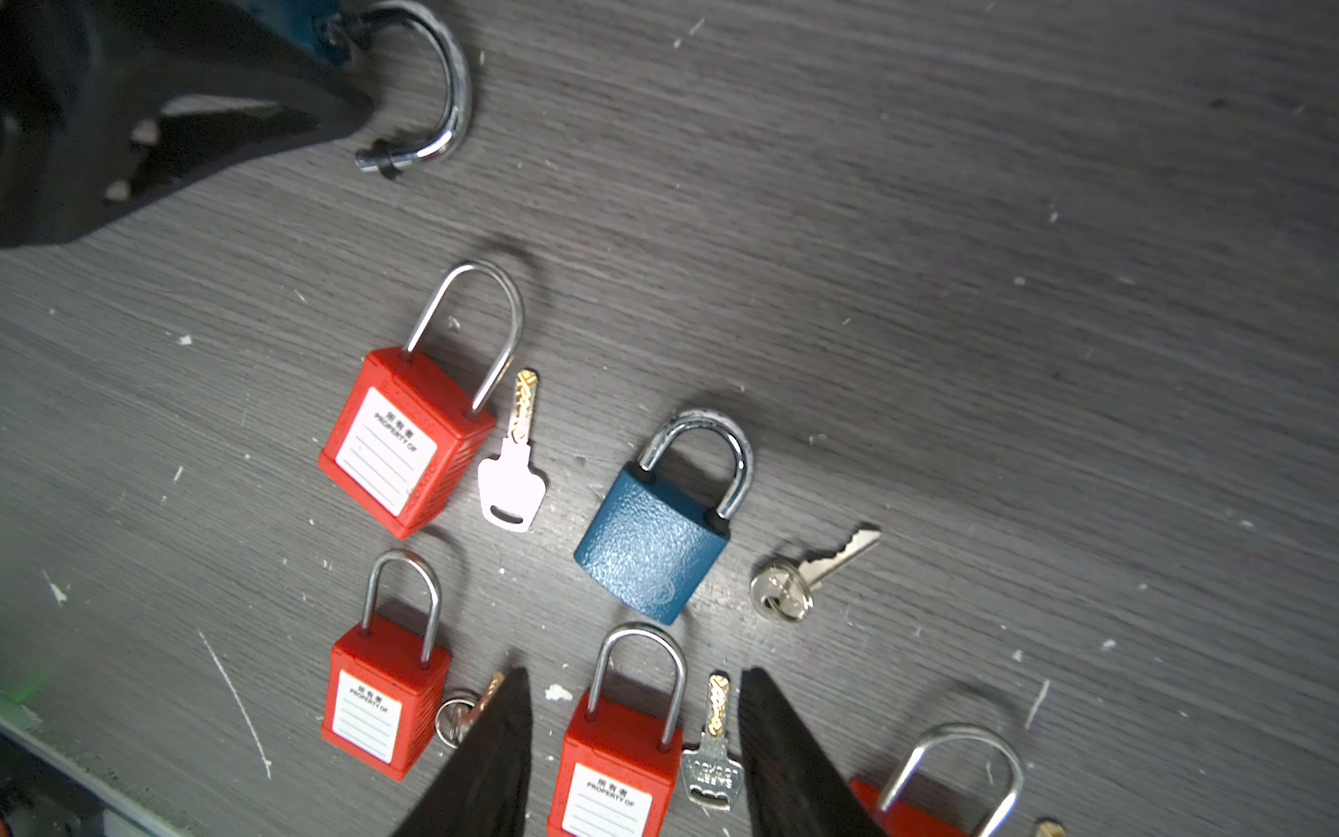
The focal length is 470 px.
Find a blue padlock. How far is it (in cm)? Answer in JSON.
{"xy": [653, 542], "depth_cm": 13.9}
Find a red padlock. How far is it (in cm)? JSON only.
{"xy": [411, 431], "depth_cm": 14.3}
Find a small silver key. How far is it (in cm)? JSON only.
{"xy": [708, 771], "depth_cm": 16.8}
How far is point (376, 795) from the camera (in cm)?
21.8
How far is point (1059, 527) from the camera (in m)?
0.124
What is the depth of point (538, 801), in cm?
19.3
